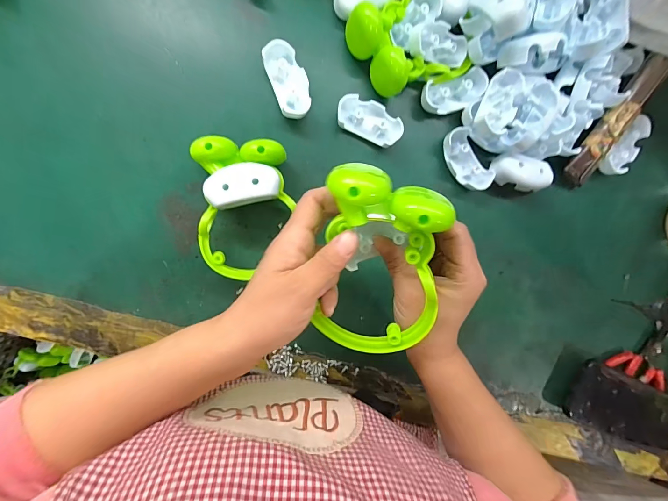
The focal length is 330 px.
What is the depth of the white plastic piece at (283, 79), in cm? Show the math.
Endpoints: (272, 39), (302, 118)
Physical span ≈ 8.2 cm
Apparent span = √((302 - 272)² + (118 - 39)²) = 85 px
Depth = focal length × physical span / apparent span = 330 × 8.2 / 85 = 31.8 cm
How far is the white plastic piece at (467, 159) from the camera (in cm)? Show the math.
Endpoints: (449, 132), (483, 190)
Physical span ≈ 7.2 cm
Apparent span = √((483 - 449)² + (190 - 132)²) = 67 px
Depth = focal length × physical span / apparent span = 330 × 7.2 / 67 = 35.5 cm
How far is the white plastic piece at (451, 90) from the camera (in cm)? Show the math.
Endpoints: (420, 104), (488, 81)
Physical span ≈ 7.4 cm
Apparent span = √((488 - 420)² + (104 - 81)²) = 72 px
Depth = focal length × physical span / apparent span = 330 × 7.4 / 72 = 33.9 cm
